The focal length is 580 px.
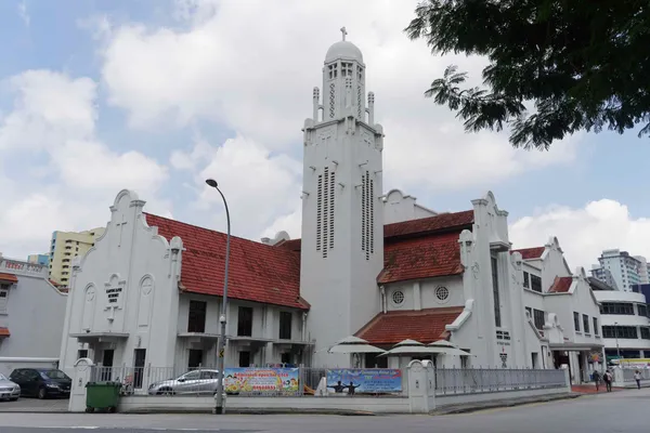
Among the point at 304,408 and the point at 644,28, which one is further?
the point at 304,408

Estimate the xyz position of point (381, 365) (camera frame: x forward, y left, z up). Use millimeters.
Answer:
(32688, -3190, -8354)

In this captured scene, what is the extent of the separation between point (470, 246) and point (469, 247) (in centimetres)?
10

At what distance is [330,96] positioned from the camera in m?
38.2

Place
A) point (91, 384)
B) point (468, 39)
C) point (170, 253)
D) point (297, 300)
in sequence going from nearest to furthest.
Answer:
point (468, 39) < point (91, 384) < point (170, 253) < point (297, 300)

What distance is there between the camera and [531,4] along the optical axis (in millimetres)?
8875

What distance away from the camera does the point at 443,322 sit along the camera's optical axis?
31.5 meters

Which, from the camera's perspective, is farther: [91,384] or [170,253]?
[170,253]

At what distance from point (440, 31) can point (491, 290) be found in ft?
88.6

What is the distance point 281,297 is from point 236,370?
1024cm

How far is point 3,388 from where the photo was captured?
28750 millimetres

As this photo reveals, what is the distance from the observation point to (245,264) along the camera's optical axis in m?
34.0

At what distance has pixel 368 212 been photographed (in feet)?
121

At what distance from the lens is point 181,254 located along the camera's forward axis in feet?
96.8

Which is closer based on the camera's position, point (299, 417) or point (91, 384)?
point (299, 417)

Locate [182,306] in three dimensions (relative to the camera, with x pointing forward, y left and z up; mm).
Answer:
(29344, 7172, -4554)

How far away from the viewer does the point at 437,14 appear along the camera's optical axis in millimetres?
9242

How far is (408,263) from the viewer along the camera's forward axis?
3562 cm

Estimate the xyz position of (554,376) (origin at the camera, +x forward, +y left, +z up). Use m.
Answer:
(35.59, -13.99, -9.76)

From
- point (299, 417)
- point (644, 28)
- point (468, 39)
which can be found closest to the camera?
point (644, 28)

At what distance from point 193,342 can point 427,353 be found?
11.8m

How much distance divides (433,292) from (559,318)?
19.6 m

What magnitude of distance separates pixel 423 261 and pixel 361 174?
21.8 ft
